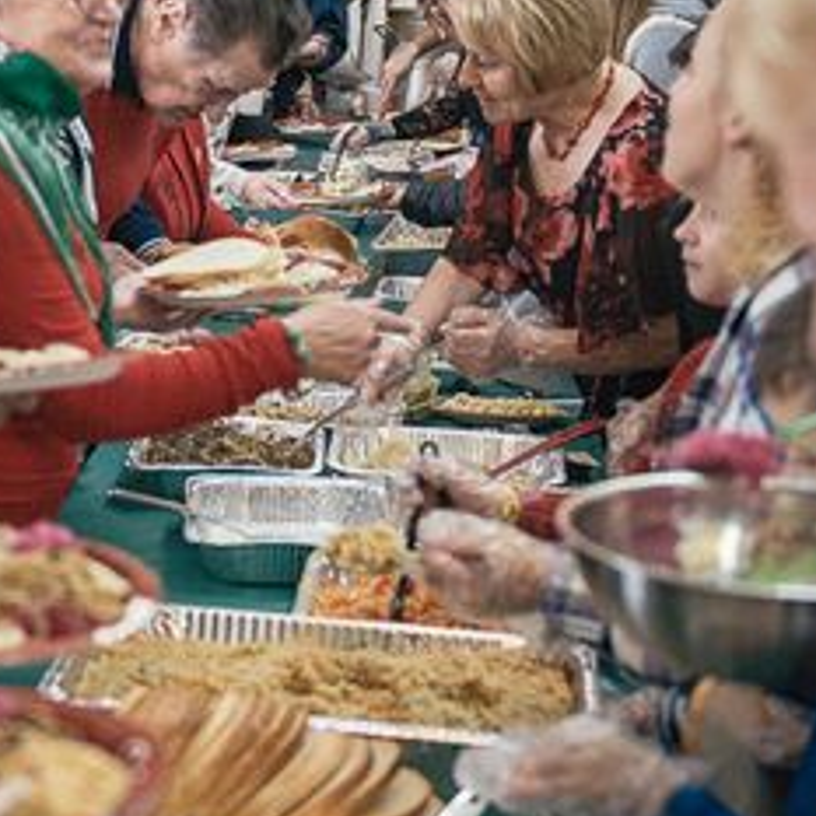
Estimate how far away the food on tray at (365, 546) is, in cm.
272.7
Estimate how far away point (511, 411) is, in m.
3.85
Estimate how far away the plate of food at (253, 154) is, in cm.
758.6
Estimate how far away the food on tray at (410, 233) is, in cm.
585.9
